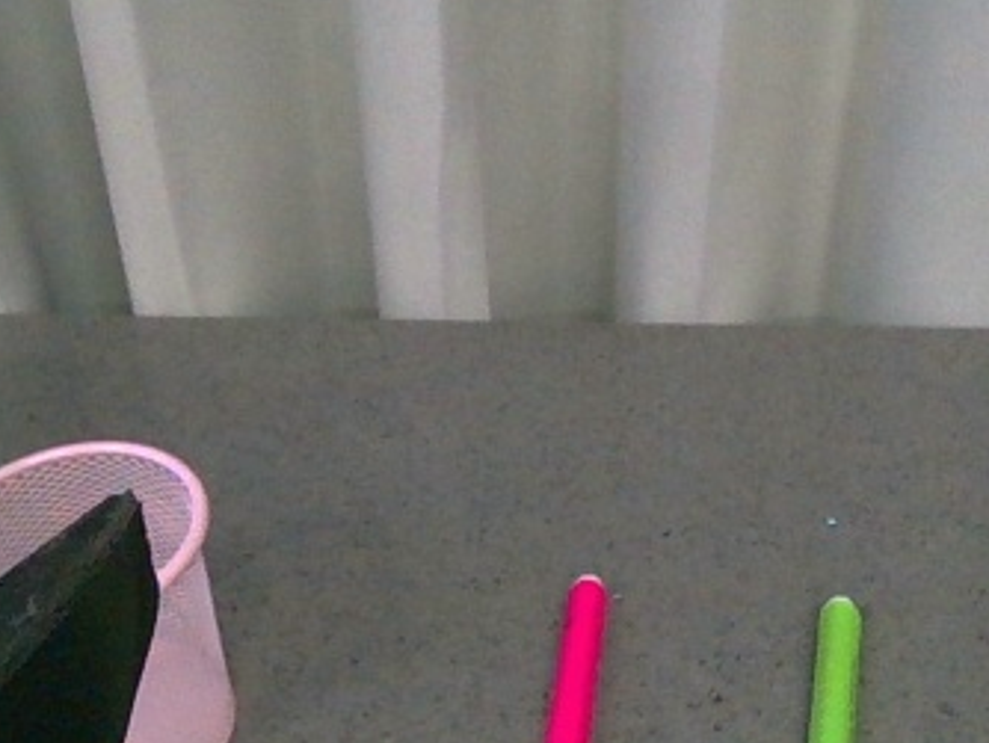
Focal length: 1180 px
> If a cloth is pulled across the picture starting from the right edge, which gets covered first: the green marker at (839, 626) or the pink pen at (570, 717)?
A) the pink pen
B) the green marker
B
> After turning the printed photo 360 degrees, which side of the pink pen at (570, 717) is the green marker at (839, 626) on, left or right?
A) left
B) right
B
